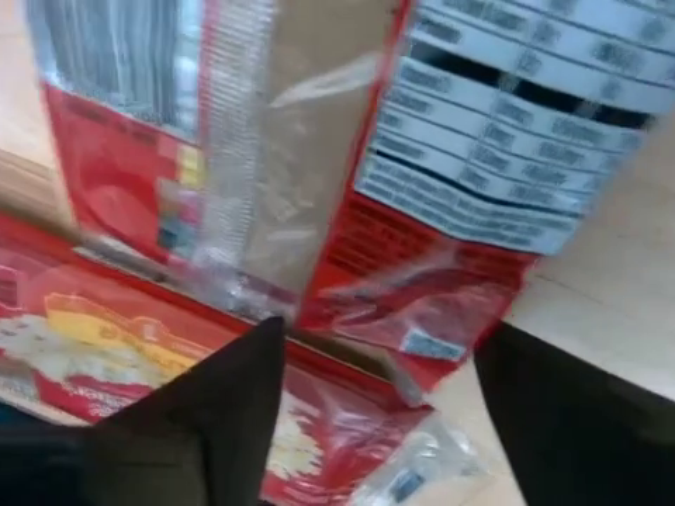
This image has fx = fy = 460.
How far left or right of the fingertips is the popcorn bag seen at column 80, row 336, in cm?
Left: 8.5 centimeters.

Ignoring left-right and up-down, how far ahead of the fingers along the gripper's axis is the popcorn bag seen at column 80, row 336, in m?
0.020 meters.

